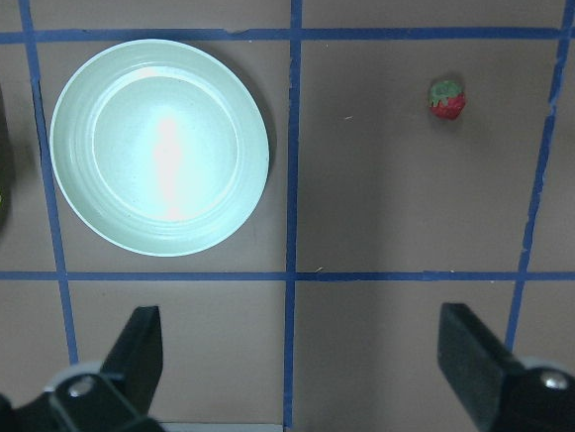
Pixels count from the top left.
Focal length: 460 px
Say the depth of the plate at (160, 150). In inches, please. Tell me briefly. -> Depth: 17.2 in.
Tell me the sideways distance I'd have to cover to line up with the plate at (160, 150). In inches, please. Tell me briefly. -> 4.6 in left or so.
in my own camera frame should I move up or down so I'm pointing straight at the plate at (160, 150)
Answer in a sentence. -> It has to go up to point at the plate at (160, 150).
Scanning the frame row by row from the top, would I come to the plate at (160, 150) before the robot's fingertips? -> Yes.
